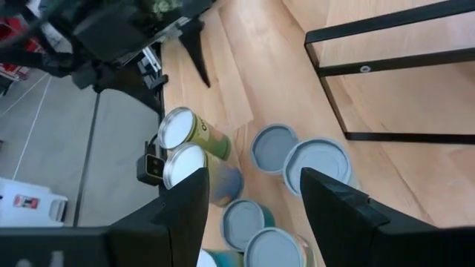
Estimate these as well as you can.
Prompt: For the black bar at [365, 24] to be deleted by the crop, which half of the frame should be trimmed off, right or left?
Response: Right.

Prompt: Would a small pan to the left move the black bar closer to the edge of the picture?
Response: Yes.

